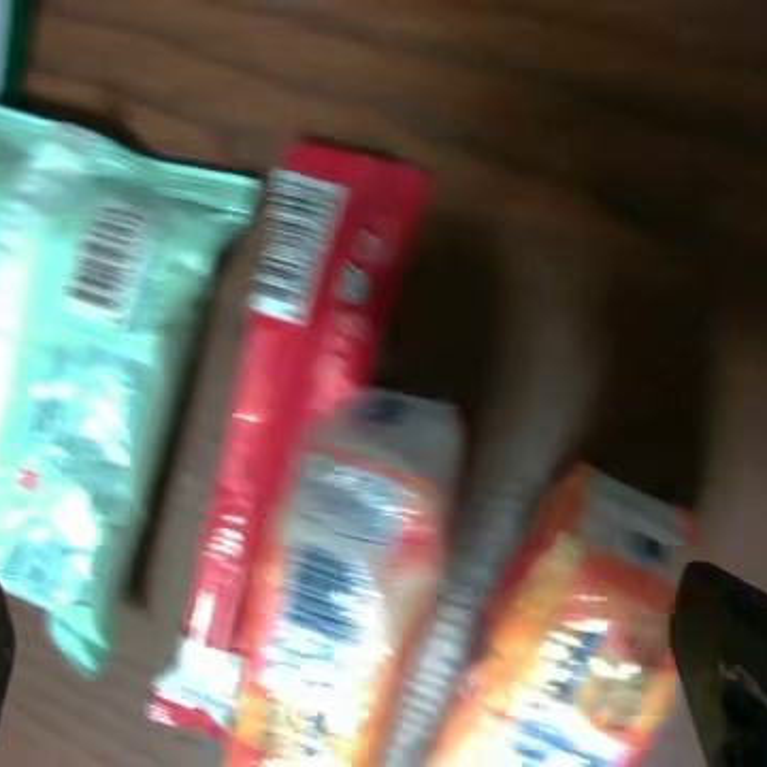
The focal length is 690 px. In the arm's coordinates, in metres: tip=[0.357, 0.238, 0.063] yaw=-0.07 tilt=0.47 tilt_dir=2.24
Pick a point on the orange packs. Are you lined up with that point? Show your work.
Orange packs: at (346, 576)
Where the gripper would land: (367, 582)
Offset right in the image ≈ -0.003 m
Offset up in the image ≈ 0.001 m
Image right, in the arm's axes = (cos(yaw), sin(yaw)) = (cos(-0.07), sin(-0.07)) = (0.998, -0.070)
Image up, in the arm's axes = (-sin(yaw), cos(yaw)) = (0.070, 0.998)
Move = offset right × image right + offset up × image up = -0.003 × (0.998, -0.070) + 0.001 × (0.070, 0.998) = (-0.003, 0.001) m
Goal = tip + move = (0.357, 0.238) + (-0.003, 0.001) = (0.354, 0.239) m
Length of the move = √((-0.003)² + 0.001²) = 0.003 m
Lined up (within 0.02 m)? 0.003 < 0.02, so yes
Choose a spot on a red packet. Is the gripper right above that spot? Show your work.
Red packet: at (290, 384)
Where the gripper would land: (367, 582)
Offset right in the image ≈ -0.030 m
Offset up in the image ≈ 0.028 m
Image right, in the arm's axes = (cos(yaw), sin(yaw)) = (cos(-0.07), sin(-0.07)) = (0.998, -0.070)
Image up, in the arm's axes = (-sin(yaw), cos(yaw)) = (0.070, 0.998)
Move = offset right × image right + offset up × image up = -0.030 × (0.998, -0.070) + 0.028 × (0.070, 0.998) = (-0.028, 0.030) m
Goal = tip + move = (0.357, 0.238) + (-0.028, 0.030) = (0.329, 0.268) m
Length of the move = √((-0.028)² + 0.030²) = 0.041 m
Lined up (within 0.02 m)? 0.041 ≥ 0.02, so no
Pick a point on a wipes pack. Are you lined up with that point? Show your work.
Wipes pack: at (58, 365)
Where the gripper would land: (367, 582)
Offset right in the image ≈ -0.084 m
Offset up in the image ≈ 0.032 m
Image right, in the arm's axes = (cos(yaw), sin(yaw)) = (cos(-0.07), sin(-0.07)) = (0.998, -0.070)
Image up, in the arm's axes = (-sin(yaw), cos(yaw)) = (0.070, 0.998)
Move = offset right × image right + offset up × image up = -0.084 × (0.998, -0.070) + 0.032 × (0.070, 0.998) = (-0.082, 0.038) m
Goal = tip + move = (0.357, 0.238) + (-0.082, 0.038) = (0.275, 0.276) m
Length of the move = √((-0.082)² + 0.038²) = 0.090 m
Lined up (within 0.02 m)? 0.090 ≥ 0.02, so no
